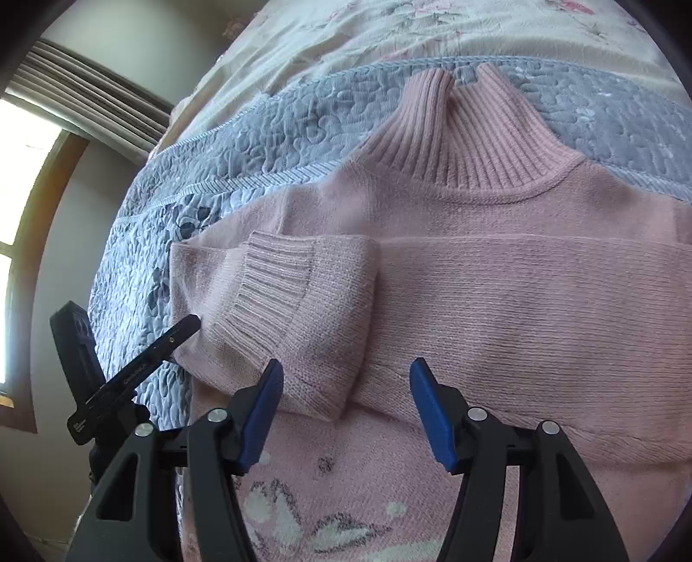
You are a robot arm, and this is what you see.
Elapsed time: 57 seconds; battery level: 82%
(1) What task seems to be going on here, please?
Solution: Folding a sweater
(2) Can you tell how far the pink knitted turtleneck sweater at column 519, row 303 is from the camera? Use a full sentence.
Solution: Seen from the camera, the pink knitted turtleneck sweater at column 519, row 303 lies at a depth of 127 millimetres.
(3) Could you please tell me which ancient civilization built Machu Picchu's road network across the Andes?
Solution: The Inca civilization built the road network across the Andes.
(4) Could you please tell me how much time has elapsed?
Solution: The elapsed time is 57 seconds.
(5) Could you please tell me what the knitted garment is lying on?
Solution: The knitted garment is lying on a bed with a quilted cover.
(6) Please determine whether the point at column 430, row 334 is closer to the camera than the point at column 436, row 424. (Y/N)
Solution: N
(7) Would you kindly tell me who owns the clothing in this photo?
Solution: I can't tell who owns the clothing from the photo.
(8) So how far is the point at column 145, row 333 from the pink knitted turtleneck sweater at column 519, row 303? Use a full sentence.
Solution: Going straight from the point at column 145, row 333 to the pink knitted turtleneck sweater at column 519, row 303 covers 411 millimetres.
